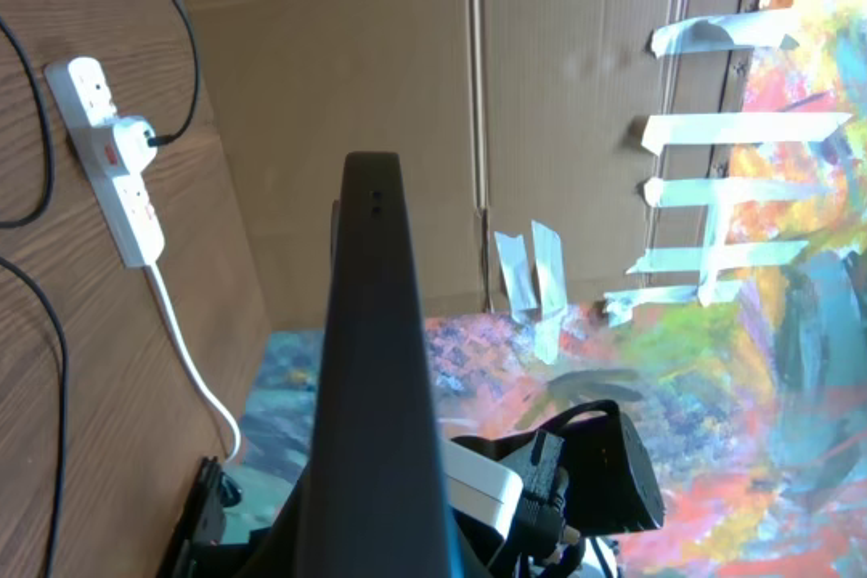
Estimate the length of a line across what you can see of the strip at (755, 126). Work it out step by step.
Actual size ≈ 34.2 cm
Endpoints: (642, 136), (848, 119)
Apparent size = √((848 − 642)² + (136 − 119)²) = 207 px
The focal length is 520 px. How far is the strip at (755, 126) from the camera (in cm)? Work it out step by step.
Depth = focal length × actual size / apparent size = 520 × 34.2 / 207 = 85.9 cm
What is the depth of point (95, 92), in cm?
49.0
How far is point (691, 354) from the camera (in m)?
1.10
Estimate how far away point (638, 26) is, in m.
0.81
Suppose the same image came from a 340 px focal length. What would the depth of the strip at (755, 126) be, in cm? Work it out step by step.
Depth = focal length × actual size / apparent size = 340 × 34.2 / 207 = 56.2 cm
